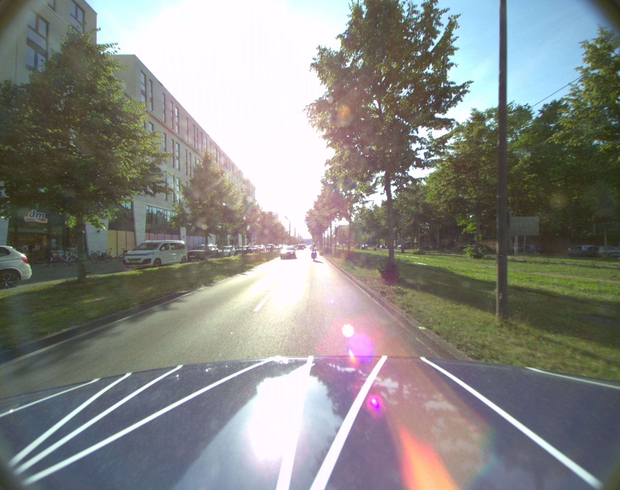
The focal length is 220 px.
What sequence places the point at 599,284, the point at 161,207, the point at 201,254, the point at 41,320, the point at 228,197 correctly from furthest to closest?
1. the point at 161,207
2. the point at 201,254
3. the point at 228,197
4. the point at 599,284
5. the point at 41,320

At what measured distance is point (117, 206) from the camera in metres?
9.08

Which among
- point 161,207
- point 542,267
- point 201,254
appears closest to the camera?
point 542,267

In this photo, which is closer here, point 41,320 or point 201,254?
point 41,320

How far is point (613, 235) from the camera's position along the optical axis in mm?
28539

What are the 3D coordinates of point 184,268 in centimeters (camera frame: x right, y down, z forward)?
(-848, 143, 1452)

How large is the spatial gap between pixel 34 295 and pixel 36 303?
1.24 m

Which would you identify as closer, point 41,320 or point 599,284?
point 41,320

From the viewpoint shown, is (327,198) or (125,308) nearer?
(125,308)

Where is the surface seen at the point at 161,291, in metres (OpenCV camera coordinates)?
(-5.55, 1.61, 8.05)

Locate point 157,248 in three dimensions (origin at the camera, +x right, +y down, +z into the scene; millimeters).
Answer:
(-10585, 55, 15011)

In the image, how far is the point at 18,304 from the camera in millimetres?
6114

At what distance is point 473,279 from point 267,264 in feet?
49.8

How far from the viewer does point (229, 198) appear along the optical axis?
59.1 feet

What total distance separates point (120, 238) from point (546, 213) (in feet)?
218

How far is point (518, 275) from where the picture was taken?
10269mm

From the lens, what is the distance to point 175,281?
407 inches

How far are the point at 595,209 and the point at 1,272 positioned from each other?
118ft

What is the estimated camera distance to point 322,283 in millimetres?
9569

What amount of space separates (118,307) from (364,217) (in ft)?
149

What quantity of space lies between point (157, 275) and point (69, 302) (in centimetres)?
566

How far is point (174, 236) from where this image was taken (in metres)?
35.1

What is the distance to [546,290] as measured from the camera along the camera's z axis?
6.92 metres
